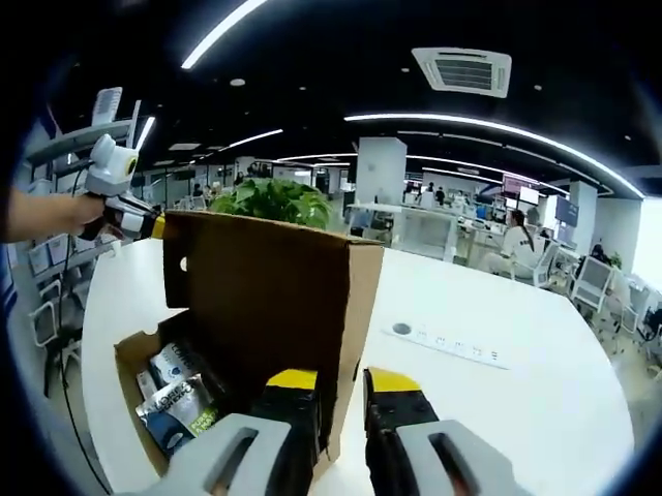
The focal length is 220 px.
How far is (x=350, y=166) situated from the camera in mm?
5449

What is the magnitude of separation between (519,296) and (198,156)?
7.361 metres

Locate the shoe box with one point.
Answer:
(140, 357)

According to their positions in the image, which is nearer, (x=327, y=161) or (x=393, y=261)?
(x=393, y=261)

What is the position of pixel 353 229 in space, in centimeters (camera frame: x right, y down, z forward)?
(24.6, -70.3, 431.6)

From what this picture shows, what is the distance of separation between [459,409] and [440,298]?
375 mm

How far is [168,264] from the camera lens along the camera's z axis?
0.776 feet

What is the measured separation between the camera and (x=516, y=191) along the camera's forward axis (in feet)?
7.456

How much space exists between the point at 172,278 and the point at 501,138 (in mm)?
5759

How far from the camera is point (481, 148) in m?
4.223

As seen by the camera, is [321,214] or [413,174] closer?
[321,214]

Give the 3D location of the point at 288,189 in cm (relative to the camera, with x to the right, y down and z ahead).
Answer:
(-15.3, -21.9, 59.5)

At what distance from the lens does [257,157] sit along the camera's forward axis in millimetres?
5398

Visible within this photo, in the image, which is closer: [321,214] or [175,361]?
[175,361]

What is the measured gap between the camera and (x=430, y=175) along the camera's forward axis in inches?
219.07

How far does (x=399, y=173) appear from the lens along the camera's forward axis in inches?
211.90

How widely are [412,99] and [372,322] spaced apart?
12.472ft

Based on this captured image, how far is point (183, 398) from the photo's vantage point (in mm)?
158
